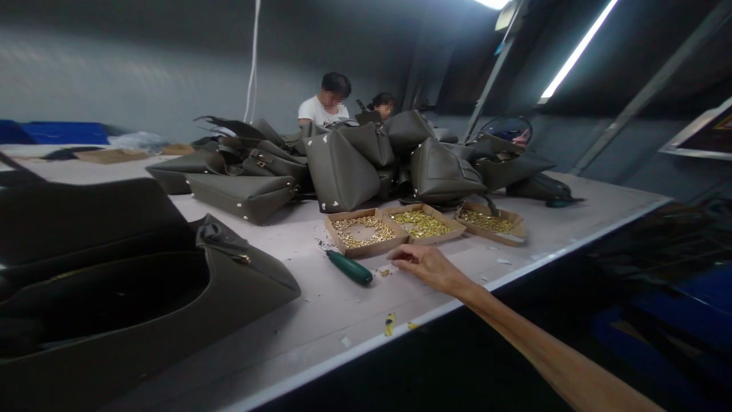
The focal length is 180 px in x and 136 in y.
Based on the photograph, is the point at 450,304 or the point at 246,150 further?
the point at 246,150

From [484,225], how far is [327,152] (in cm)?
50.4

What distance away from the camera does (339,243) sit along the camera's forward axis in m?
0.394

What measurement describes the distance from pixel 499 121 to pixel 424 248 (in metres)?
1.924

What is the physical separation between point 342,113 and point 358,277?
5.733 ft

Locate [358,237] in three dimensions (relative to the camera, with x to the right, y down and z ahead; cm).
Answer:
(0.2, 9.7, 41.9)

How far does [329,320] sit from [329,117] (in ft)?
5.763

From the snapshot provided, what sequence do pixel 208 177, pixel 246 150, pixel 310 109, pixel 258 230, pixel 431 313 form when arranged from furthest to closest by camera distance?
pixel 310 109 > pixel 246 150 > pixel 208 177 > pixel 258 230 > pixel 431 313

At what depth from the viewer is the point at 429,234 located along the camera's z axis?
436mm

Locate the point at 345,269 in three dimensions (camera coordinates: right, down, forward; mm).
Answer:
(-22, 148, 320)

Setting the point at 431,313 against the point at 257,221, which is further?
the point at 257,221

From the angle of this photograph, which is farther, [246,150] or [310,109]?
[310,109]

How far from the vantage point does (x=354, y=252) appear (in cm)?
35.0

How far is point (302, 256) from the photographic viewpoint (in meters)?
0.360

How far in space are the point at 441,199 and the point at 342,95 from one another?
1429 mm

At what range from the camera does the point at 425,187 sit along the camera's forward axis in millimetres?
515

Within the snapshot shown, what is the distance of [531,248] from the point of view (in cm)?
43.3

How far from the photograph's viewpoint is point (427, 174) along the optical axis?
529 mm

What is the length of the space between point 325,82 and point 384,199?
1376mm

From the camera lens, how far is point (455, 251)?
0.405m

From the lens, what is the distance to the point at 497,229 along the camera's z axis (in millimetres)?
496

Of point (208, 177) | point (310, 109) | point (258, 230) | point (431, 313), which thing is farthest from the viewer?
point (310, 109)

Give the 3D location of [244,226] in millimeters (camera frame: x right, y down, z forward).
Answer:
(-271, 65, 433)
